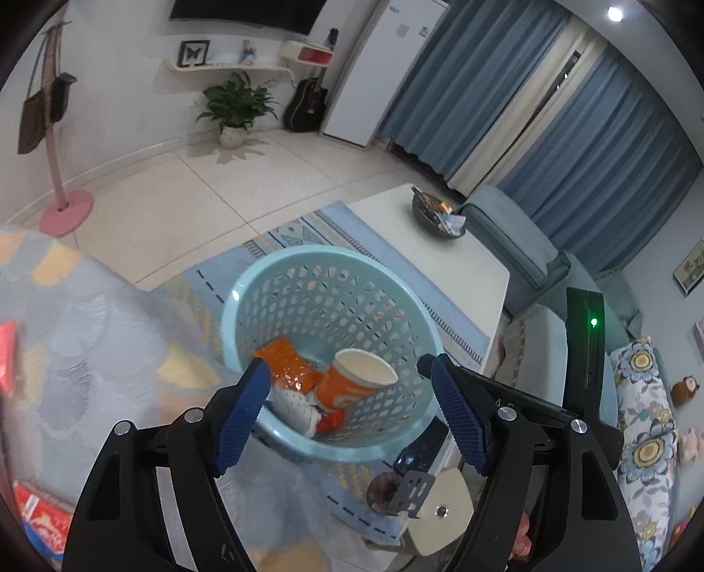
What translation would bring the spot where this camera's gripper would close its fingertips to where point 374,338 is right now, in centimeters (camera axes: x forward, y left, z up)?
(30.2, -3.4, -4.1)

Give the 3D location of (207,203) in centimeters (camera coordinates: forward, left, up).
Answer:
(117.7, 73.6, 44.5)

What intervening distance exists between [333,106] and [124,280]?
243.8 cm

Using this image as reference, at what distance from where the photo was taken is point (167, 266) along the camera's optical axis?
0.902 metres

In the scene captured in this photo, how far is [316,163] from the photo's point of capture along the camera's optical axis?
5.994 feet

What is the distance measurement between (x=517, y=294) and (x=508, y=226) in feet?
1.416

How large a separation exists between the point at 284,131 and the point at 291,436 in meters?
2.375

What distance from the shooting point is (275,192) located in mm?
1434

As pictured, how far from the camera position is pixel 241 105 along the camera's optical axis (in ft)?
4.181

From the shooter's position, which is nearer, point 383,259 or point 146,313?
point 146,313

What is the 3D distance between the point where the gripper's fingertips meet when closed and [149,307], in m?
0.138

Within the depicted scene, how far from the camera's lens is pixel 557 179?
172.5 cm

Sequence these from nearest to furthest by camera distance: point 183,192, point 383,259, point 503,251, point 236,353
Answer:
point 236,353 < point 383,259 < point 183,192 < point 503,251

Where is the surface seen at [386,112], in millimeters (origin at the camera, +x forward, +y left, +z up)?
(2233, -334, 1755)

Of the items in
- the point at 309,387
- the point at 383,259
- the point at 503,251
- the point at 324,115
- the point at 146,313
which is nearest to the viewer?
the point at 146,313

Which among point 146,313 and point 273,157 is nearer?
point 146,313

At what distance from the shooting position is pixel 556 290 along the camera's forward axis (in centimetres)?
124.8

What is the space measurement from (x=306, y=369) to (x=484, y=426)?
39.5cm

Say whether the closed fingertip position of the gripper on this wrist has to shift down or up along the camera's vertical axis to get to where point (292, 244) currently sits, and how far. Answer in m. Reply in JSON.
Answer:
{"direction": "up", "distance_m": 0.159}

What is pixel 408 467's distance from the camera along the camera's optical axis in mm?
460

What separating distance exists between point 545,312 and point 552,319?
62mm

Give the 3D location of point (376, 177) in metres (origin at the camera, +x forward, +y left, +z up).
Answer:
(2.058, -0.189, 0.915)

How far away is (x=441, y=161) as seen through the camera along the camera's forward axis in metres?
2.294

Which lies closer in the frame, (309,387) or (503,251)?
(309,387)

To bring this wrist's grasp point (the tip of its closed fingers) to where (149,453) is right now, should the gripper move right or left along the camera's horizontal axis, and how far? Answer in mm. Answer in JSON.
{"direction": "left", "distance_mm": 67}

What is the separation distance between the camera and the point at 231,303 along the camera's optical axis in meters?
0.253

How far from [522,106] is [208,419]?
2.699 meters
